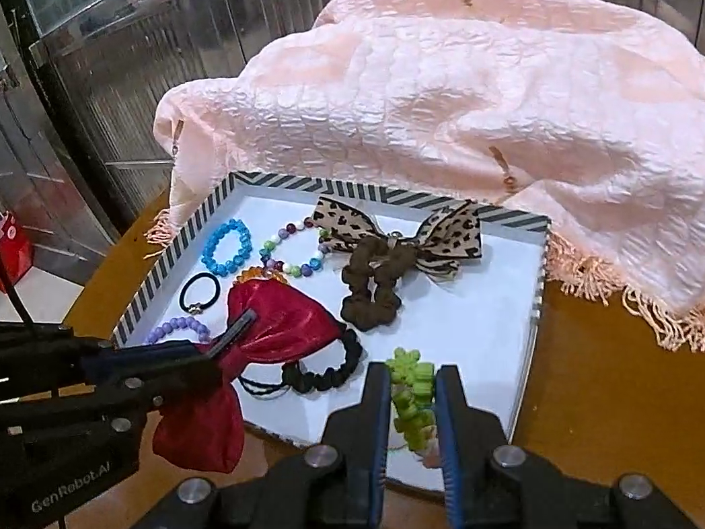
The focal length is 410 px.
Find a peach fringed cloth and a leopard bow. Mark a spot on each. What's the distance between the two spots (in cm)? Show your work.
Peach fringed cloth: pixel (486, 84), depth ≈ 37.1 cm
Leopard bow: pixel (449, 239), depth ≈ 33.8 cm
Difference across the image ≈ 16.2 cm
Depth difference = 37.1 - 33.8 = 3.3 cm
Straight-line distance = sqrt(difference across the image^2 + depth difference^2) = sqrt(16.2^2 + 3.3^2) = 16.5 cm
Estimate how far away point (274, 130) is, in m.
0.389
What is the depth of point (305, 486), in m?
0.068
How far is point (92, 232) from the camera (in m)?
1.334
